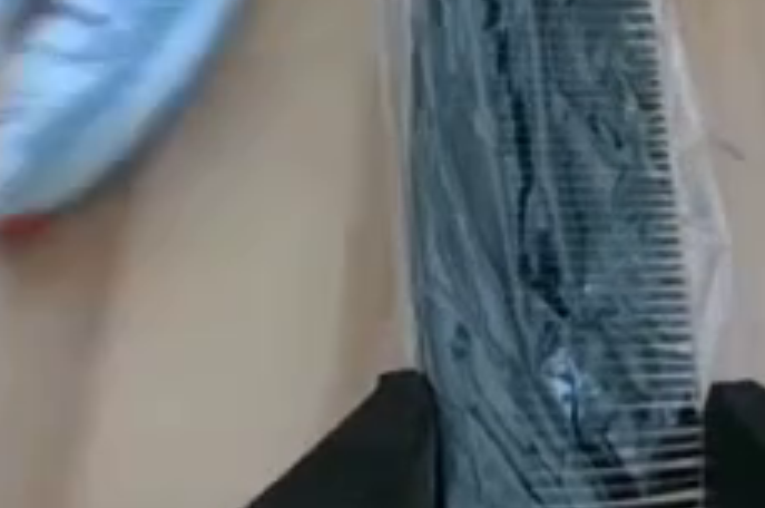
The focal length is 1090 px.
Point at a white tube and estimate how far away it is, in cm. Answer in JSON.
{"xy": [105, 65], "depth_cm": 18.0}
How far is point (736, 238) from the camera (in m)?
0.185
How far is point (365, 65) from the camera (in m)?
0.203
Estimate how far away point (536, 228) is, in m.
0.124
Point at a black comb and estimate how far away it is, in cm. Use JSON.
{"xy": [552, 265], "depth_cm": 12.2}
